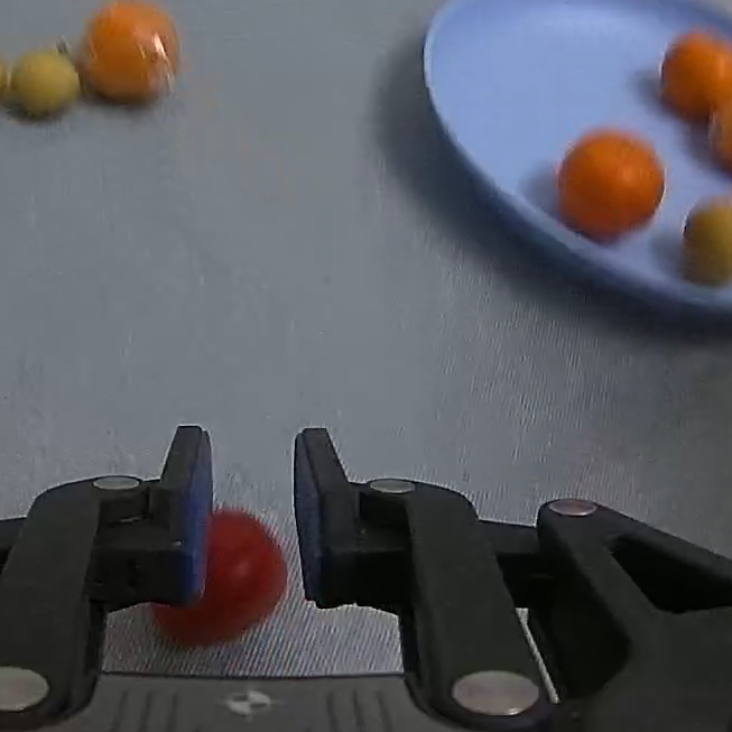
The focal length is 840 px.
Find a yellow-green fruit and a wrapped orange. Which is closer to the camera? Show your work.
Yellow-green fruit: pixel (719, 239), depth ≈ 25.7 cm
Wrapped orange: pixel (130, 52), depth ≈ 30.7 cm
Depths: 25.7 < 30.7
Answer: yellow-green fruit
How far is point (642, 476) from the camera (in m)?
0.223
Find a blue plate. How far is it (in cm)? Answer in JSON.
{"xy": [537, 57], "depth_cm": 34.4}
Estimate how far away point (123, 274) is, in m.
0.269
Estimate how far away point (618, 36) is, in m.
0.357
